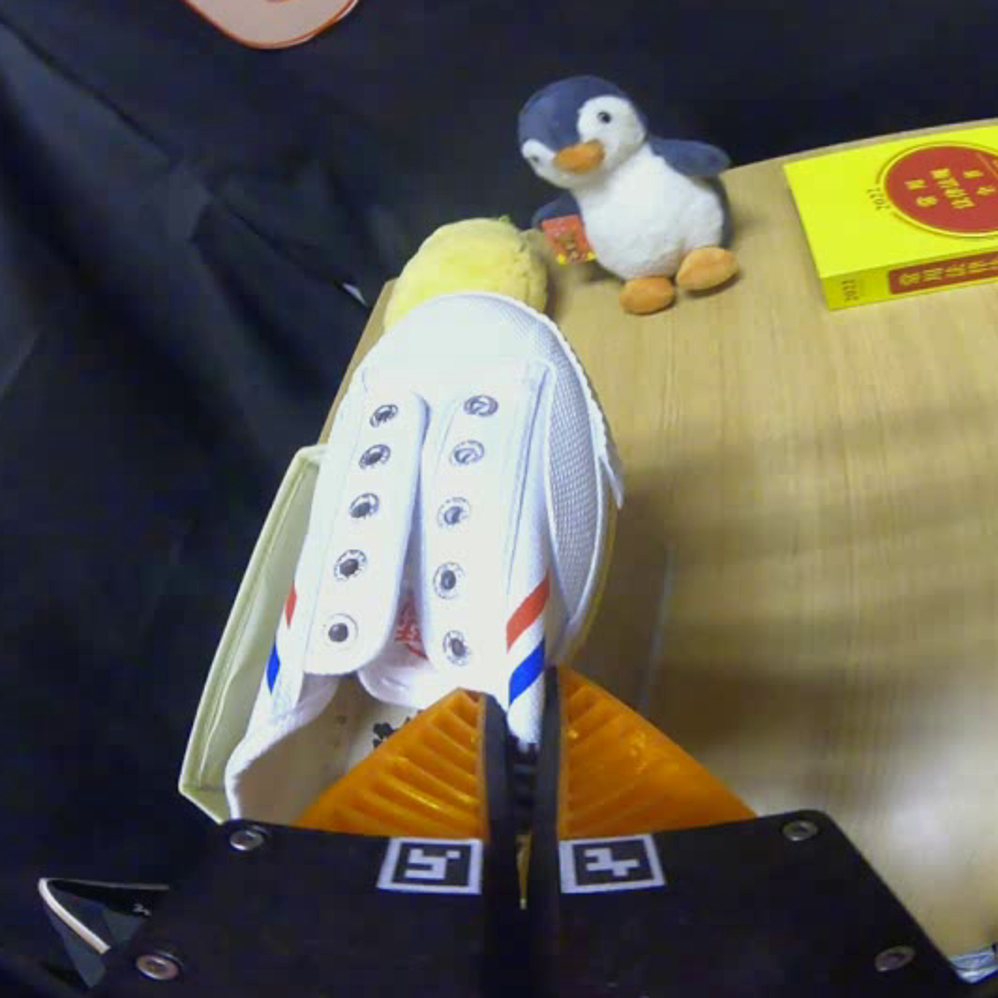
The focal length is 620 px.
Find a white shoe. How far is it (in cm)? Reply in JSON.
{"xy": [447, 513], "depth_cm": 13.9}
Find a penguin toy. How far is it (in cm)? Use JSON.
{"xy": [627, 194], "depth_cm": 43.9}
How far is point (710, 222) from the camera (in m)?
0.445
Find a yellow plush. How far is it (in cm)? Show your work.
Location: (469, 269)
Edges: (398, 274), (542, 262)
Apparent span = √((542 - 398)² + (274 - 262)²) = 144 px
Real span ≈ 12.6 cm
Depth = focal length × real span / apparent span = 620 × 12.6 / 144 = 54.2 cm
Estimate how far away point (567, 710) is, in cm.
11.3
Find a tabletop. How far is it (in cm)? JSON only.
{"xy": [987, 531], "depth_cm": 25.8}
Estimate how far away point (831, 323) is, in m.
0.393
